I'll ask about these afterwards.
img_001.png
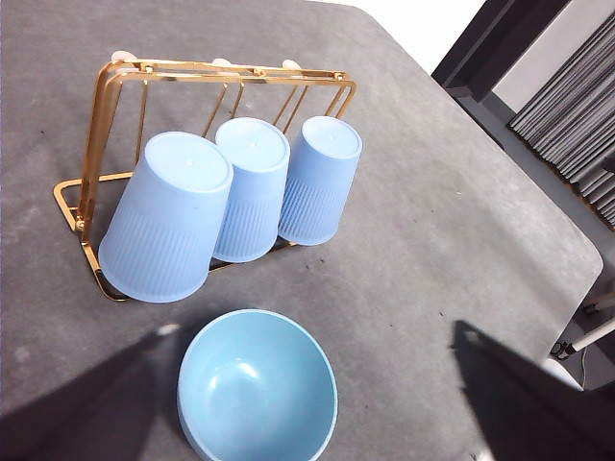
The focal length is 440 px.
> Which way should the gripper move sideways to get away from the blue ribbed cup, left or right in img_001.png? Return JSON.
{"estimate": "right"}
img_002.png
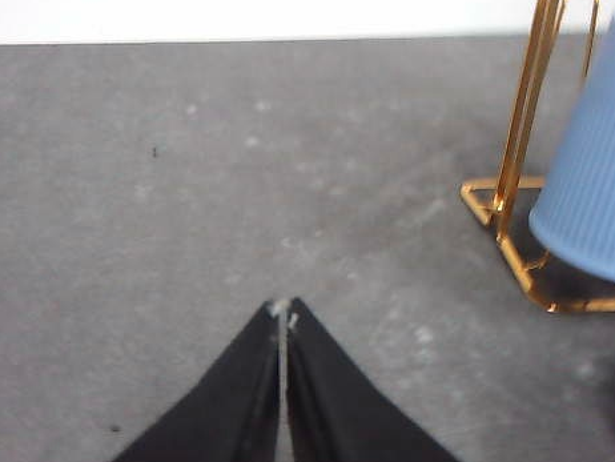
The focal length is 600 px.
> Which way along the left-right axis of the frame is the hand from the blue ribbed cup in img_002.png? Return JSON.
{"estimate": "left"}
